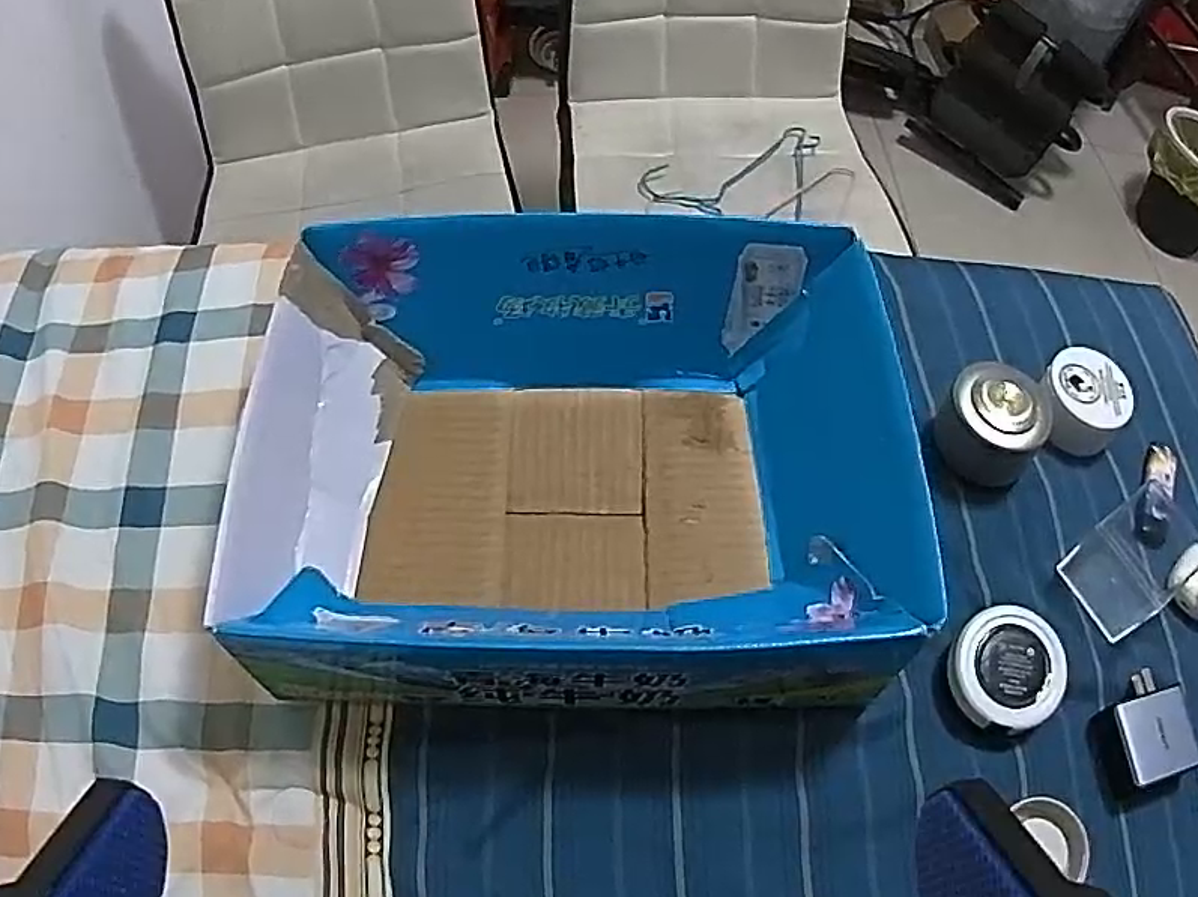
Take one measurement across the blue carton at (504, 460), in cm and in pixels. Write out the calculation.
Physical size ≈ 35.3 cm
Edge pixels: (233, 460), (922, 460)
Size in pixels = 922 - 233 = 689 px
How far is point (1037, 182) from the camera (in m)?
1.75
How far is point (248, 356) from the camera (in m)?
0.62
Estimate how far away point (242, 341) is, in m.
0.63
